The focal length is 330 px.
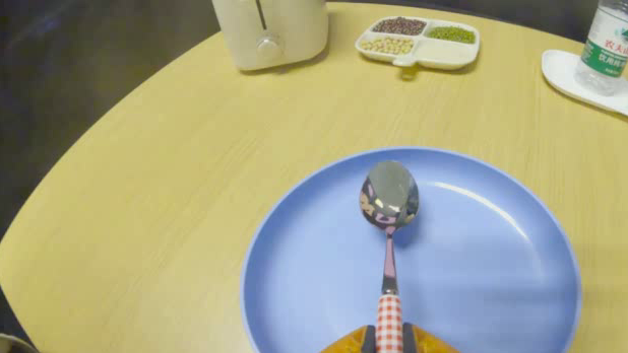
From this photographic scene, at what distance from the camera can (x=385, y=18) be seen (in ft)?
1.527

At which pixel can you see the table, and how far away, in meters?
(142, 206), 0.314 meters

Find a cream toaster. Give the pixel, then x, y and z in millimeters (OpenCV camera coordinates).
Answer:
(269,4), at (-65, -230, 341)

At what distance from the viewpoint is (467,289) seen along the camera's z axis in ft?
0.594

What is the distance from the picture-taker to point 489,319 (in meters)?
0.164

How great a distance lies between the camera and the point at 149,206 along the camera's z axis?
31.1 centimetres

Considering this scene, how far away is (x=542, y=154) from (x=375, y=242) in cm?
18.2

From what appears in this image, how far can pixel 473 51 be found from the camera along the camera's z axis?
36.1cm

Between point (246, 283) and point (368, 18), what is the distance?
1.686 feet

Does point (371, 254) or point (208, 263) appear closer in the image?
point (371, 254)

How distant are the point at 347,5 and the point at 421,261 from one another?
59.5cm

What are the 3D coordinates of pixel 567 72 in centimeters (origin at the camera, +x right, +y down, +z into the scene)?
(32.4, -17.2, 32.9)

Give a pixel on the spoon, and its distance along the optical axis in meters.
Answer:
(388, 227), 0.198 meters

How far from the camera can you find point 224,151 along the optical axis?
333mm

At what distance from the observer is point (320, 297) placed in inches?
7.92

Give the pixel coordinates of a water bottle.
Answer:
(616,23)

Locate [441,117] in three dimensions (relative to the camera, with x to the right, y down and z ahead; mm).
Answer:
(121, -69, 303)

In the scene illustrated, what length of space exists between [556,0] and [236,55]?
0.565 metres

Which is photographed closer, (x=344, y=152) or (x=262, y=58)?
(x=344, y=152)

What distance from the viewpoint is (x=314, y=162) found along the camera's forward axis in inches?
11.53

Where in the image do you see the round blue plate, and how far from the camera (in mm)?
(489, 268), 185 mm

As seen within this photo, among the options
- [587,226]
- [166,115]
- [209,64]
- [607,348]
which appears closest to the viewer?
[607,348]
